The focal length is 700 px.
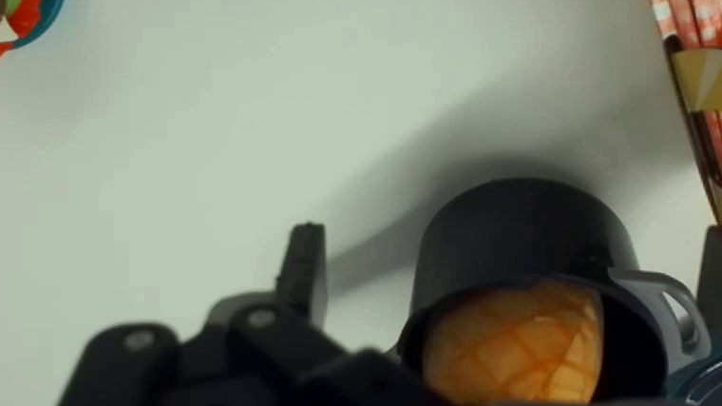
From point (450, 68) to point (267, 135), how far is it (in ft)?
0.33

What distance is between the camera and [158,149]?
368 millimetres

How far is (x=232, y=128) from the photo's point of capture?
358mm

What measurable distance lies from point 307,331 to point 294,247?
0.107 feet

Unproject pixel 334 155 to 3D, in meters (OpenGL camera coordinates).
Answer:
(-0.014, 0.025, -0.361)

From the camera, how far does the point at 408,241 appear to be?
1.263 ft

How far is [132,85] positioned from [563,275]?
0.23 meters

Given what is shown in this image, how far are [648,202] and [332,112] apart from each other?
17.0 centimetres

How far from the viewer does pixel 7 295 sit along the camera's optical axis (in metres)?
0.43

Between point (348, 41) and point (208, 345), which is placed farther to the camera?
point (348, 41)

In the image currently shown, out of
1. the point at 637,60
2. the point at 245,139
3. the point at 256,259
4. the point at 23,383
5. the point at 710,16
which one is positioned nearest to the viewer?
the point at 710,16

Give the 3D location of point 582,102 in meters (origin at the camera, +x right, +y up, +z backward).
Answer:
(0.108, 0.049, -0.336)

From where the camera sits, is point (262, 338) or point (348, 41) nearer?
point (262, 338)

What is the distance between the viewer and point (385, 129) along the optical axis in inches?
13.84

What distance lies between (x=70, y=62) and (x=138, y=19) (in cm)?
4.4

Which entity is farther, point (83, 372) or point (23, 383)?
point (23, 383)

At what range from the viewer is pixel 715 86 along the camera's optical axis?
0.706 feet

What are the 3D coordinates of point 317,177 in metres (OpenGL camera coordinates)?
(-0.023, 0.014, -0.369)

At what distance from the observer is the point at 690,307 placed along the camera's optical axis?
0.919ft

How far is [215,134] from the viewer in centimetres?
36.0

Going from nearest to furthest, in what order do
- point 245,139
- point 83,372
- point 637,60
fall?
1. point 83,372
2. point 637,60
3. point 245,139

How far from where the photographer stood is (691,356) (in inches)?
11.80

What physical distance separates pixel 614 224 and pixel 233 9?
0.21 m
